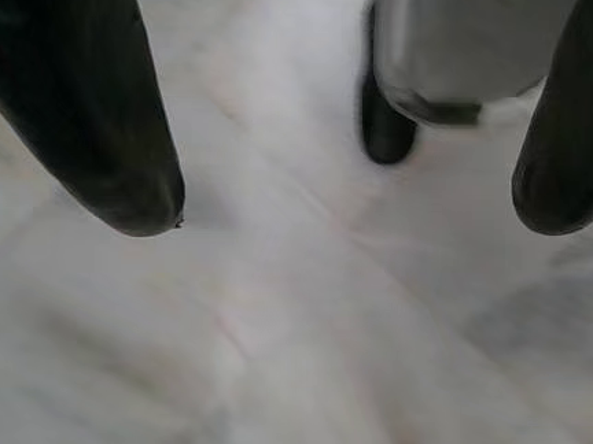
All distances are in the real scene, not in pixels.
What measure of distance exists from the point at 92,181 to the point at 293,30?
60.4 cm

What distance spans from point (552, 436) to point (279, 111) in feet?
1.621

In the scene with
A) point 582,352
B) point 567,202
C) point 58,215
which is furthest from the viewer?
point 58,215

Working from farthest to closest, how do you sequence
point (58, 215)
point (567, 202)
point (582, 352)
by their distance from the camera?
point (58, 215), point (582, 352), point (567, 202)

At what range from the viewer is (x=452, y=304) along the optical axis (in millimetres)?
615

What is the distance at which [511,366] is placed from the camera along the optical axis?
0.604 m

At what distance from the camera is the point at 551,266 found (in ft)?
1.966

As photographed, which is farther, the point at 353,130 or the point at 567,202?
the point at 353,130

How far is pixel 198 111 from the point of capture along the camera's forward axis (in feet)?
2.162

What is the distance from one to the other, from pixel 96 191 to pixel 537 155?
7.1 cm

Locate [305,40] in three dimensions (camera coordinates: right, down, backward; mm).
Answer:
(12, -208, -642)

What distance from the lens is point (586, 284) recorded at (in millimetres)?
594

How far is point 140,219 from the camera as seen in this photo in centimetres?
9.6

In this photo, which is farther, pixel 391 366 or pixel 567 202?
pixel 391 366

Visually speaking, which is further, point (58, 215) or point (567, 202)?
point (58, 215)

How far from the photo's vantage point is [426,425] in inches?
24.30

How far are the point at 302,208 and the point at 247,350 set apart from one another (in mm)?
180

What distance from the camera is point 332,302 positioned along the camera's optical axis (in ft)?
2.085

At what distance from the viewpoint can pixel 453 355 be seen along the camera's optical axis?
2.014 feet

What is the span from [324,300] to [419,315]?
0.366 ft

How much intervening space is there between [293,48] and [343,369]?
37.7 cm

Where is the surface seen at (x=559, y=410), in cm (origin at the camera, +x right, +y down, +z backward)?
(30.5, 21.8, -59.7)

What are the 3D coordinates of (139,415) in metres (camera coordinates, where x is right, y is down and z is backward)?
(-0.191, 0.237, -0.669)
